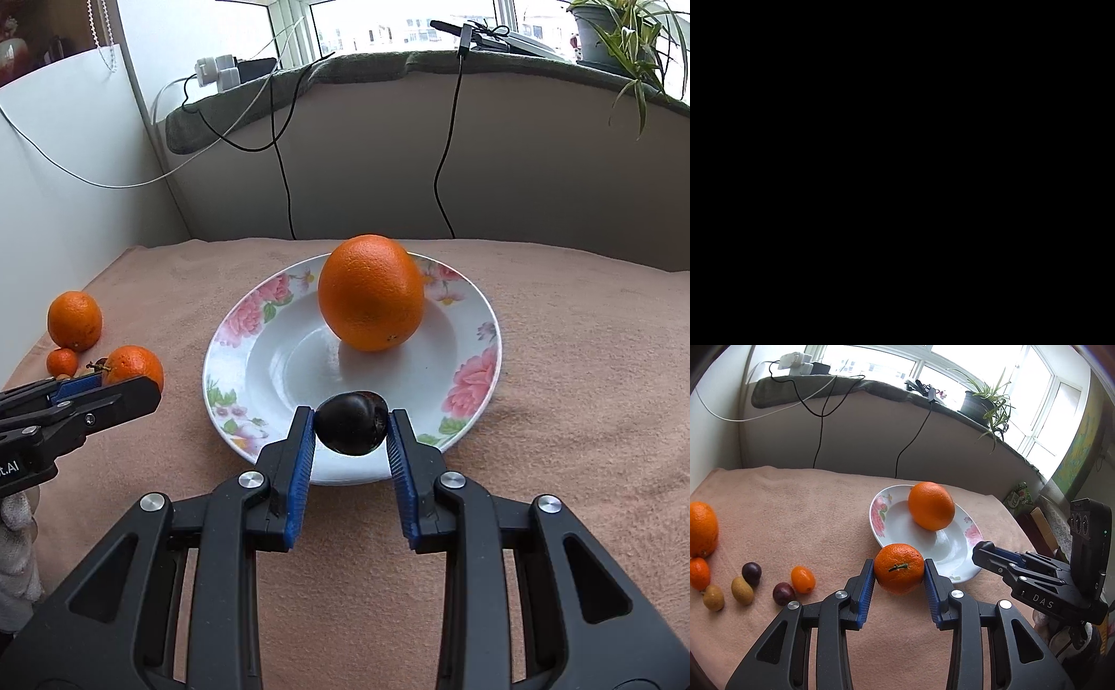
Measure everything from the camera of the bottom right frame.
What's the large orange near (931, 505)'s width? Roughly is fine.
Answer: 6 centimetres
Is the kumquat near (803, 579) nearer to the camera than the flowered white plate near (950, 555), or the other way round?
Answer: the kumquat
